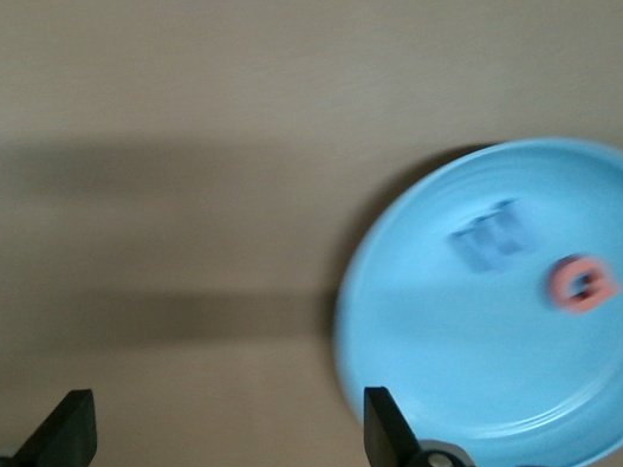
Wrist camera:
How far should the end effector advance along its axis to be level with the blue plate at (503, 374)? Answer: about 10.3 cm
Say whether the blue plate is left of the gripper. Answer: nope
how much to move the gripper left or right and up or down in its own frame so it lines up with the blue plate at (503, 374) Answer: right 15.8 cm; down 4.1 cm
